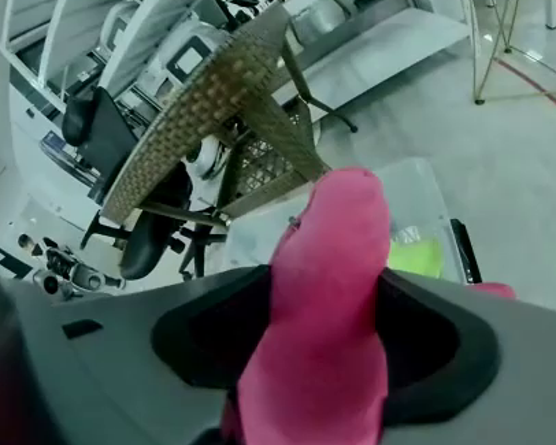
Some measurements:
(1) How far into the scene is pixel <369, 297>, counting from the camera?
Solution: ~8.4 cm
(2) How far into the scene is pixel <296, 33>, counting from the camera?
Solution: ~126.9 cm
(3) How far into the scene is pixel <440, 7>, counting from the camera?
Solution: ~52.1 cm
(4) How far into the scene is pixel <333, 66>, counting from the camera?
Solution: ~94.6 cm
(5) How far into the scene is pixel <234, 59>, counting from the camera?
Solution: ~18.2 cm
